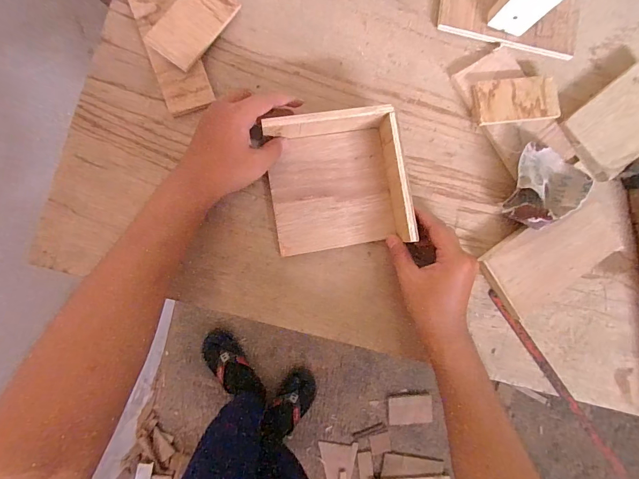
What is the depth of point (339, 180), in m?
0.351
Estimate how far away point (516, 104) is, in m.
0.411
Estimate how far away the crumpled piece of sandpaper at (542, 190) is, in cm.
39.6
